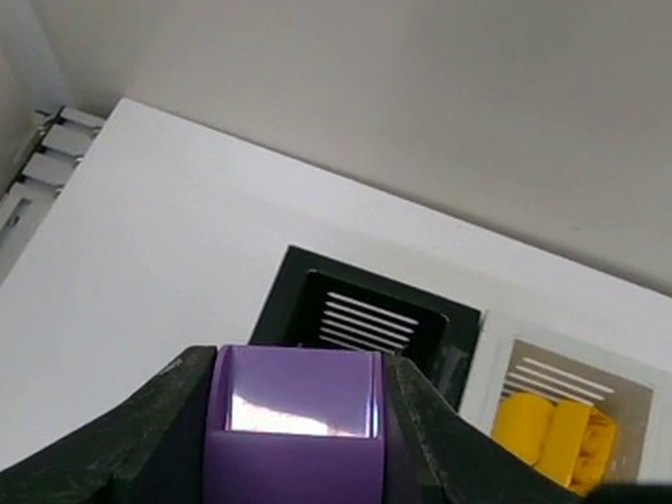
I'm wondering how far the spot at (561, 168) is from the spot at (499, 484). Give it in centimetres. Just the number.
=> 42.8
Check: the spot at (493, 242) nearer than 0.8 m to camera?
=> Yep.
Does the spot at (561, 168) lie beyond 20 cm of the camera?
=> Yep.
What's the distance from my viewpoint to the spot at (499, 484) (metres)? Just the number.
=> 0.080
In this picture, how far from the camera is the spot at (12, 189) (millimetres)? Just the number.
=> 560
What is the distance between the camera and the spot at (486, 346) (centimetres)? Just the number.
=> 37.4
